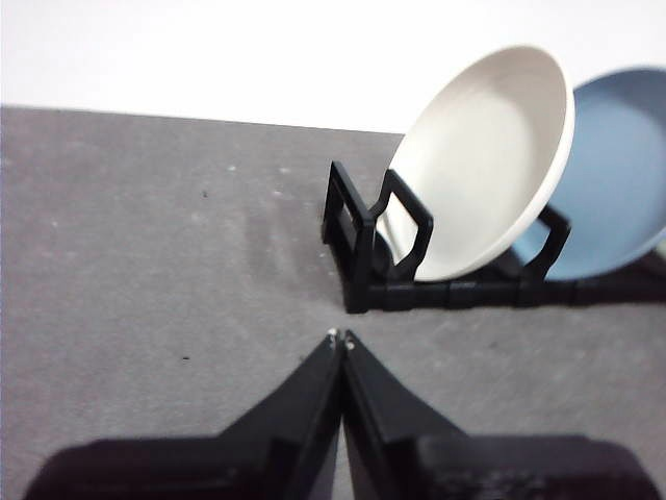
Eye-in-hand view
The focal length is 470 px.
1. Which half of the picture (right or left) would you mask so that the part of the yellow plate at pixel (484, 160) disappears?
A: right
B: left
A: right
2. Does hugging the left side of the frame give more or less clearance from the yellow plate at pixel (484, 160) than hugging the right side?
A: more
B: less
A: more
